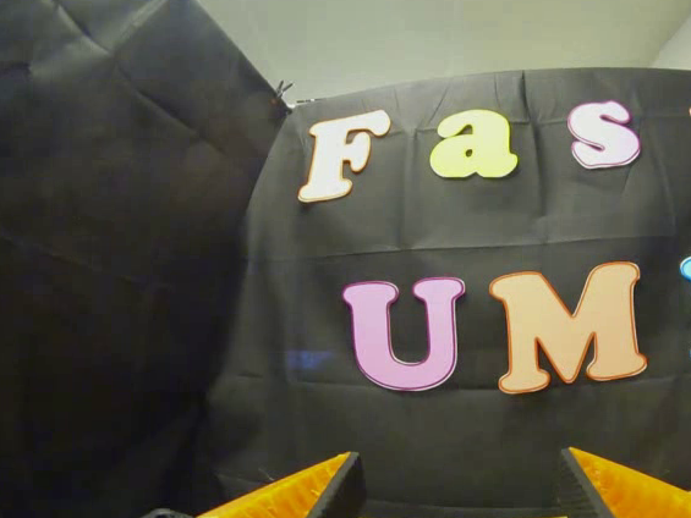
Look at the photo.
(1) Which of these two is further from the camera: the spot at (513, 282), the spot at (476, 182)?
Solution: Seen from the camera, of the spot at (513, 282) and the spot at (476, 182) the further one is the spot at (476, 182).
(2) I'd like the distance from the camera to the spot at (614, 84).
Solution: The estimated depth of the spot at (614, 84) from the camera is 0.735 metres.
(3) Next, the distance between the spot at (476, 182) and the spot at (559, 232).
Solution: Straight-line distance, the spot at (476, 182) to the spot at (559, 232): 0.235 metres.
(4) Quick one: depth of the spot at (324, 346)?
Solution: The camera is separated from the spot at (324, 346) by 0.868 metres.
